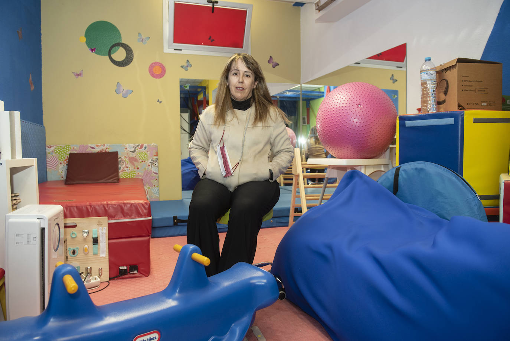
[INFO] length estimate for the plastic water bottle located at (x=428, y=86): 0.34 m
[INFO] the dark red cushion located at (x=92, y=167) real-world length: 0.51 m
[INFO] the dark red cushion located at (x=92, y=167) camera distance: 4.44 m
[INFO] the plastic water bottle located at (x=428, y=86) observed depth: 2.78 m
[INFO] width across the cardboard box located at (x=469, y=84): 0.38 m
